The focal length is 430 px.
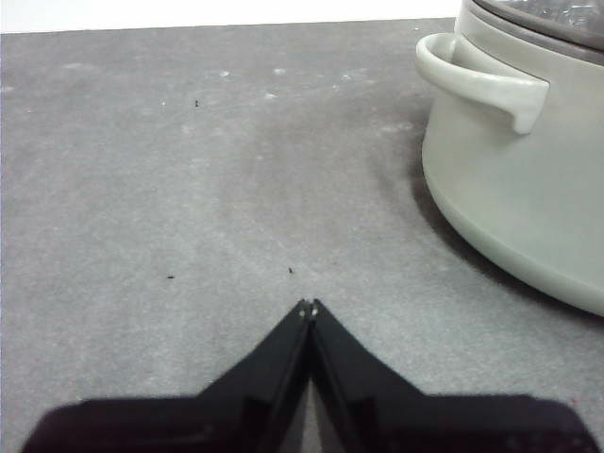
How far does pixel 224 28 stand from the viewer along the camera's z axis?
2.186 feet

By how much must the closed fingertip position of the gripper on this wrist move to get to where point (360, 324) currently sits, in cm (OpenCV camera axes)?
(2.9, 2.7, 10.3)

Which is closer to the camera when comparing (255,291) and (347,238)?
(255,291)

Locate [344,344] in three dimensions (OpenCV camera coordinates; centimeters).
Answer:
(0.8, 2.7, 9.9)

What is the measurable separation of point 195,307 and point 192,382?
0.155 ft

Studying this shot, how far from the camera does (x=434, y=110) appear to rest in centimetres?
28.4

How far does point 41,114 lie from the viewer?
16.92 inches

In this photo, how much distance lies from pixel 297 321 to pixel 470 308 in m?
0.17

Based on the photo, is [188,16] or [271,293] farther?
[188,16]

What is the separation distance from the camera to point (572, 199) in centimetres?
19.7

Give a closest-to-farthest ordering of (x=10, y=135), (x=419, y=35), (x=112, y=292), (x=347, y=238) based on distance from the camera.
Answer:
1. (x=112, y=292)
2. (x=347, y=238)
3. (x=10, y=135)
4. (x=419, y=35)

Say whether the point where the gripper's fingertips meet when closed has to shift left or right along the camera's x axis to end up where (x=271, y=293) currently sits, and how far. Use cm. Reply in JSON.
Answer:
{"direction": "left", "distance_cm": 2.2}

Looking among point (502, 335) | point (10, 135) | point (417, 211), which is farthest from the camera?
point (10, 135)

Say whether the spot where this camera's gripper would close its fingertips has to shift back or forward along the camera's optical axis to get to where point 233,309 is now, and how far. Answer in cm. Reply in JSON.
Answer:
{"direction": "forward", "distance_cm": 11.0}

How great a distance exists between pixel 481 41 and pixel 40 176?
331 mm

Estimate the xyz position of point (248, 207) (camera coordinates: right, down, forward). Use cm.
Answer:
(-4.5, -1.5, 31.6)

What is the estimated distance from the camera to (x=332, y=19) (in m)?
0.70

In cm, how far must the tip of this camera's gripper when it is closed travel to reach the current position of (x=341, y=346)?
3.6

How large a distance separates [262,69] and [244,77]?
35 mm

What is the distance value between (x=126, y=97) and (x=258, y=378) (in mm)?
456

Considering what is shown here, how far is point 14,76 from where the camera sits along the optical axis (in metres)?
0.51

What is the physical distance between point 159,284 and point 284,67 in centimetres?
37.3

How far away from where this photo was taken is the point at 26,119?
16.62 inches

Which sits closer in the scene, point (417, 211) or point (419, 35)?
point (417, 211)

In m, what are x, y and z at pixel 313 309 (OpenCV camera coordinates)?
(0.001, 0.023, 0.122)

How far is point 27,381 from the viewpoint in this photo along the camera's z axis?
0.21 metres

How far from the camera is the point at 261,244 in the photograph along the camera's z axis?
0.28 m
